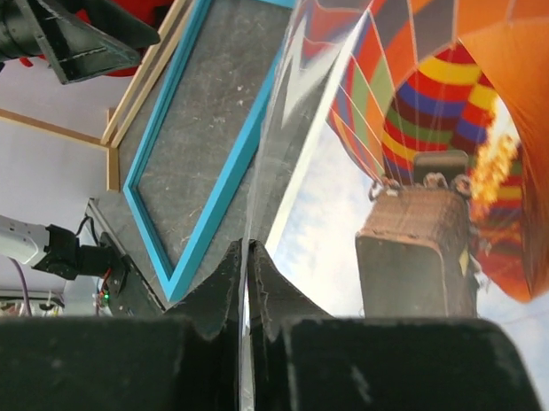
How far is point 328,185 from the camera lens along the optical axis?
14.73 inches

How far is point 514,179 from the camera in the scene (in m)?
0.257

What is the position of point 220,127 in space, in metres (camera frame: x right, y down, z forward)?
(-0.080, -0.115, 0.560)

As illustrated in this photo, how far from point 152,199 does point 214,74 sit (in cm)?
25.4

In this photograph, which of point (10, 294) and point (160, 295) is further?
point (10, 294)

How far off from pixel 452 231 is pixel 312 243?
0.133 m

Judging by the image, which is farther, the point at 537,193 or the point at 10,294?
the point at 10,294

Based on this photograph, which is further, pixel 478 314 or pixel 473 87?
pixel 473 87

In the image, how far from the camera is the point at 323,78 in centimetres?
41.1

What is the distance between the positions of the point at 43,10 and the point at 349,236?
14.21 inches

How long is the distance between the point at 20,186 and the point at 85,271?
36.6cm

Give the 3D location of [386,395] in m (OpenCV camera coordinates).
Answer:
(0.009, 0.015, 0.030)

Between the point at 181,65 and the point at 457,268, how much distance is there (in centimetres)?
60.0

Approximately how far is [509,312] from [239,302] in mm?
223

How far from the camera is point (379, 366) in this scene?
32 millimetres

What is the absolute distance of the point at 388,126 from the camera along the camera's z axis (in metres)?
0.337

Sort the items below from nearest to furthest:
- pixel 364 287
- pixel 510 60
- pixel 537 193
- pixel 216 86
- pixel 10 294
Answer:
pixel 537 193
pixel 510 60
pixel 364 287
pixel 216 86
pixel 10 294

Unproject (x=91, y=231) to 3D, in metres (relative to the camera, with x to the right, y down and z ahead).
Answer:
(-0.457, 0.065, 0.928)

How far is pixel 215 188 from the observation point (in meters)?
0.496

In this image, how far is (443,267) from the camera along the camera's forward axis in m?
0.279

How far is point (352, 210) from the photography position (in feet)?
1.143

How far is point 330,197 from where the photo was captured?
1.214 ft

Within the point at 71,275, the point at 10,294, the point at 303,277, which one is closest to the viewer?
the point at 303,277
